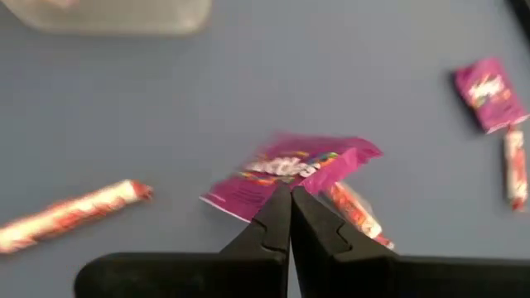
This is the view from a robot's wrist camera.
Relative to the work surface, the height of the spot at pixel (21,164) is 0.0 centimetres.
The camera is 17.2 centimetres above the work surface.
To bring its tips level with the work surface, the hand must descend 6.9 centimetres.
